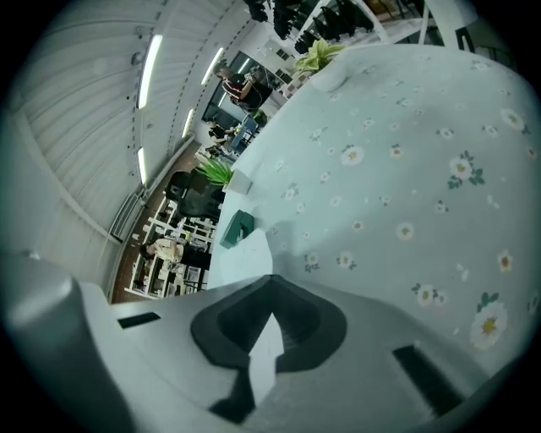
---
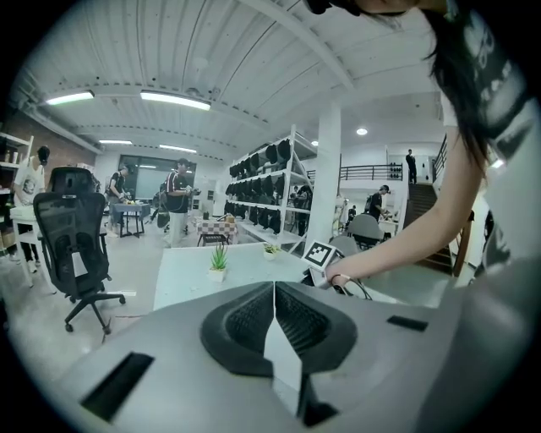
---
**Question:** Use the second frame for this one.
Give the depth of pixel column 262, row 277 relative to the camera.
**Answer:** 46.0 cm.

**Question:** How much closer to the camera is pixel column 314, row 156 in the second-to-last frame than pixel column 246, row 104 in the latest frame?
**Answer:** 184.9 cm.

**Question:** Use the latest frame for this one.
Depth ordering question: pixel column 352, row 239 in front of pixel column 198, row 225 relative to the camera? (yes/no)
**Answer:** Yes.

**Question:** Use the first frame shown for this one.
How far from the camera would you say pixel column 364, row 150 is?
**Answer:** 9.4 cm.

